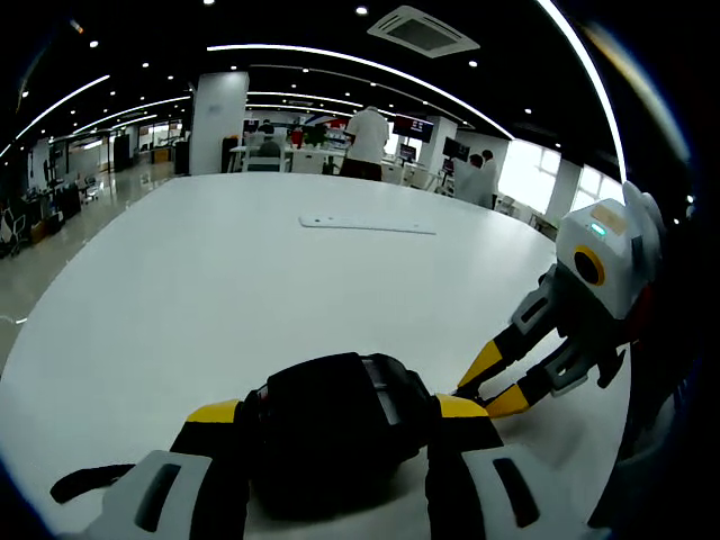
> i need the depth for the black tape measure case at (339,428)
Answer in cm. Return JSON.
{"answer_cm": 6.7}
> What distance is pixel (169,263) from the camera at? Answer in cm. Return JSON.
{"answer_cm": 23.8}
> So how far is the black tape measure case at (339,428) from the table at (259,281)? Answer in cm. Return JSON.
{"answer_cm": 20.6}
